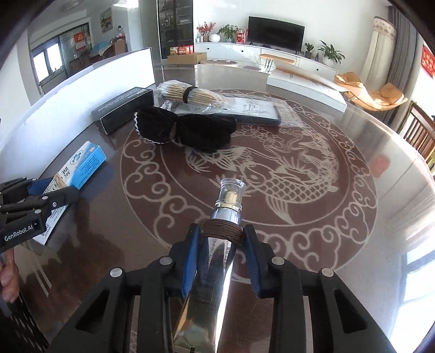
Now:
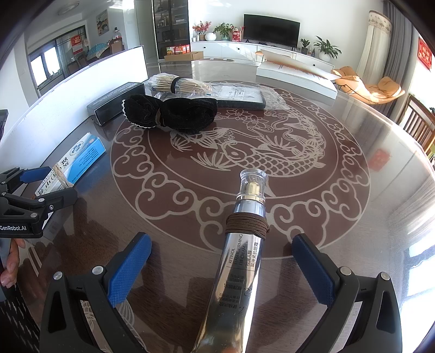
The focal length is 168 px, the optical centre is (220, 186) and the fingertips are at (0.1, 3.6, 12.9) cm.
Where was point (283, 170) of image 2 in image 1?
[301, 196]
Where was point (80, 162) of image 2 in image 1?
[82, 171]
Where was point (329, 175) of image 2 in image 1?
[341, 199]
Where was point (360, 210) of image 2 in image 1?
[368, 233]
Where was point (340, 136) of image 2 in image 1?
[351, 156]
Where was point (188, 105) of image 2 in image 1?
[208, 124]
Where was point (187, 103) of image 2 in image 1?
[207, 121]
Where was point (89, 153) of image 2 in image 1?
[90, 162]
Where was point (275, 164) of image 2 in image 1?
[293, 189]
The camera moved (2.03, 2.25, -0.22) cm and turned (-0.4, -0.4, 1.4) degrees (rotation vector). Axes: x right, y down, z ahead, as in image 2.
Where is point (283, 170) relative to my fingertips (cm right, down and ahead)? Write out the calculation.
In image 1: (301, 196)
Lens distortion: small
Without the rotation = (301, 196) rotated by (0.4, 0.4, -1.4) degrees = (303, 193)
Disparity in y = 193 - 170 = 23 px
Pixels from centre = 193 - 186 = 7 px
Depth = (focal length * move down - pixels from centre * move ahead) / disparity = (168 * 2.25 - 7 * (-0.22)) / 23 = (378 - (-1.54)) / 23 = 379.54 / 23 = 16.5 cm
Right of the camera: about 6.5 cm
Down from the camera: about -1.6 cm
Offset = (right, down, depth) - fingertips = (6.5, -1.6, 16.5) - (0.1, 3.6, 12.9) = (6.4, -5.2, 3.6) cm
Between the fingers? no
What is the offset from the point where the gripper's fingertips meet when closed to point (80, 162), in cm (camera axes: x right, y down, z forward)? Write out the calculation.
In image 1: (82, 171)
Lens distortion: too large to triangulate
Depth: about 14.6 cm
Right of the camera: about -16.5 cm
Down from the camera: about -2.8 cm
Offset = (right, down, depth) - fingertips = (-16.5, -2.8, 14.6) - (0.1, 3.6, 12.9) = (-16.6, -6.4, 1.7) cm
Between the fingers? no
